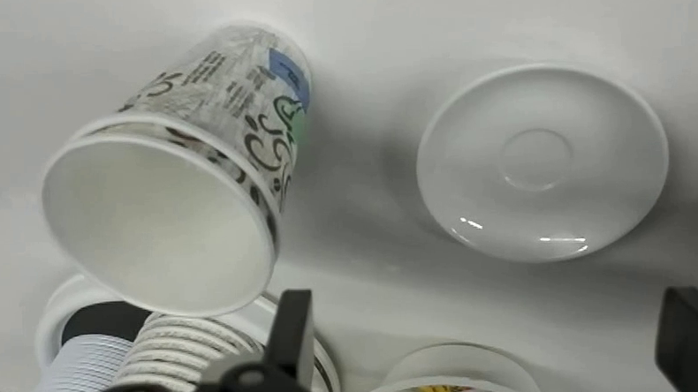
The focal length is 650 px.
Find any saucer-like lid. Give the pixel, then the depth in centimetres. If something is missing from the image, reply 'null'. -> x=542, y=157, 33 cm
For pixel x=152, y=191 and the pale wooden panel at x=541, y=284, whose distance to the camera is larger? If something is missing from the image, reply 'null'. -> null
Locate the empty paper cup with one point. If something is missing from the image, reply 'null'. -> x=195, y=160
